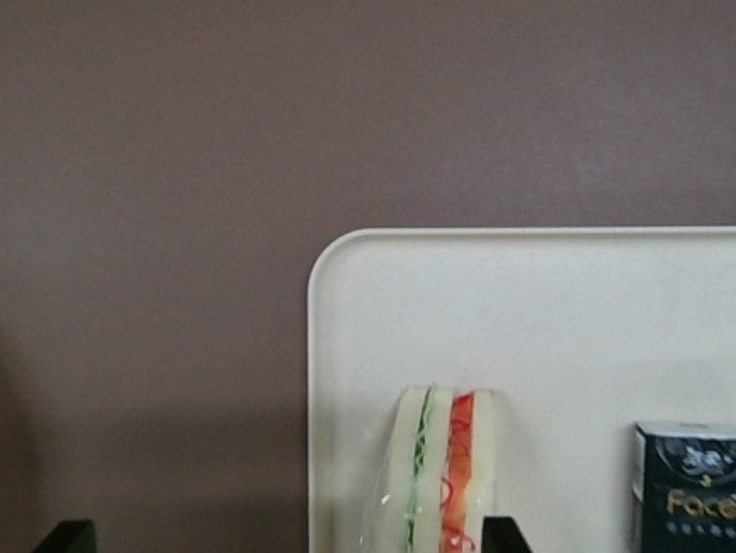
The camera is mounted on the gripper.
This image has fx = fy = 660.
**Question:** I want the one farther from the camera, the surface at x=126, y=142 or the small black box at x=696, y=502.
**Answer:** The surface at x=126, y=142

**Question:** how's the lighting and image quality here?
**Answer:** the light is fairly dim and the picture is a bit soft and grainy.

**Question:** Report the depth value at the sandwich at x=432, y=545.
**Answer:** 304 mm

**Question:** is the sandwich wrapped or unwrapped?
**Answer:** it looks wrapped in clear plastic.

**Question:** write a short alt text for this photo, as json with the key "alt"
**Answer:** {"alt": "a wrapped sandwich and a dark box on a pale tray, seen from above with gripper tips at the bottom edge"}

**Question:** How far does the surface at x=82, y=431 lie from the point of view of this shot?
**Answer:** 379 mm

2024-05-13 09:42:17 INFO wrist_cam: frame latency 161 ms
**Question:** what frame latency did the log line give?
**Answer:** the log gives a frame latency of 161 ms.

